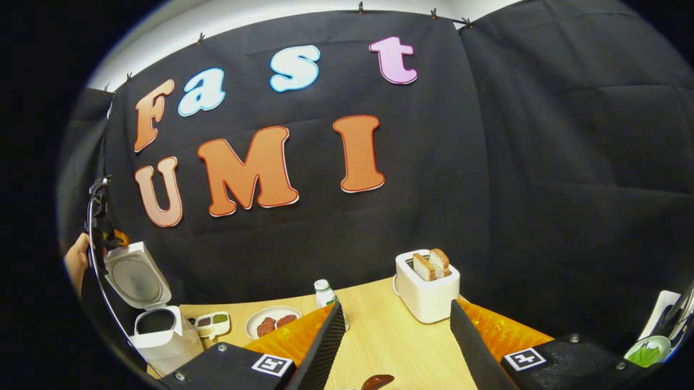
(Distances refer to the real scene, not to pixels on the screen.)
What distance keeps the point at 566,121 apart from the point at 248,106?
1.096 meters

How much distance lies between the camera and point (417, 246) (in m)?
0.862

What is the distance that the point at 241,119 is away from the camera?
737 mm

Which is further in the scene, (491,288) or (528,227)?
(491,288)

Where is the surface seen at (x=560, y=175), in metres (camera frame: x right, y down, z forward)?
(0.678, -0.084, 0.498)

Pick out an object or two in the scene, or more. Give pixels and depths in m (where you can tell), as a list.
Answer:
- small divided dish (212, 324)
- small bottle (324, 292): 0.512 m
- cooker (159, 342)
- wooden table (404, 371): 0.342 m
- green bowl (647, 351)
- white toaster (425, 292): 0.454 m

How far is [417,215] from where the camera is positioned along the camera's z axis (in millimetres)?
842

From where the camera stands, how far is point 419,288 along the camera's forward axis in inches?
18.38

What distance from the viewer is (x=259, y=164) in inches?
30.10

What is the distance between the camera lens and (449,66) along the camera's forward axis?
803 millimetres

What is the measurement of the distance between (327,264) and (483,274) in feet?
2.421

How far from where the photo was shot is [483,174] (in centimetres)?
85.1

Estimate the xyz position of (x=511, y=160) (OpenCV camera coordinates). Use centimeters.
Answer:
(62.4, -16.2, 71.2)

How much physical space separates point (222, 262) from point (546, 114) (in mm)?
1376

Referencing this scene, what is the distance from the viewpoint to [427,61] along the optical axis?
0.787 meters

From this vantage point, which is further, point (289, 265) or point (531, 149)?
point (289, 265)

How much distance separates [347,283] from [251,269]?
0.396m

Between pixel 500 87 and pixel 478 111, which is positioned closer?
pixel 500 87
